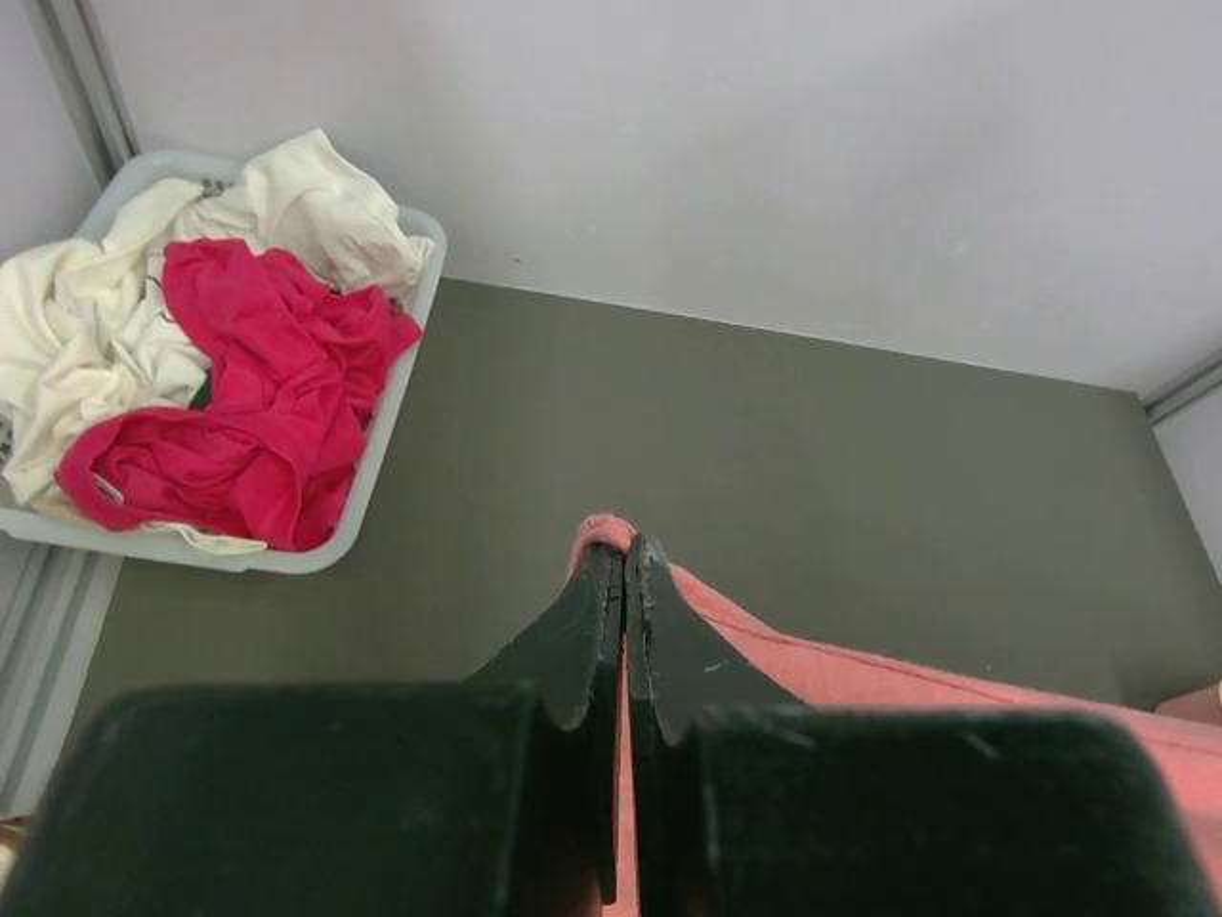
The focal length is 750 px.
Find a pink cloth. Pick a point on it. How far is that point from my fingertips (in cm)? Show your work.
Where the fingertips would meet: at (625, 556), depth ≈ 14.9 cm
Pink cloth: at (260, 463), depth ≈ 48.5 cm
Ahead = object depth − fingertip depth = 48.5 − 14.9 = 33.6 cm
Right of the fingertips ≈ -23.7 cm
Down from the fingertips ≈ -1.7 cm
Total distance = √(ahead² + right² + down²) = √(33.6² + (-23.7)² + (-1.7)²) = 41.2 cm
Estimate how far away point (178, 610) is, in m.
0.549
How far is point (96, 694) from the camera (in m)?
0.511
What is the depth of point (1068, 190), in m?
0.687
